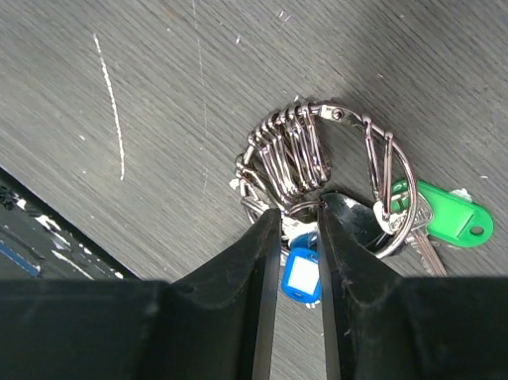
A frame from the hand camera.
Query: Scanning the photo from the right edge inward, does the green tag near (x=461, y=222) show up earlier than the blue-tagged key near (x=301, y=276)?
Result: yes
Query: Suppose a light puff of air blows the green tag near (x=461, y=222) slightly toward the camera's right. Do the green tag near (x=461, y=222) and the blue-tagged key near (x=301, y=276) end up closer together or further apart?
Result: further apart
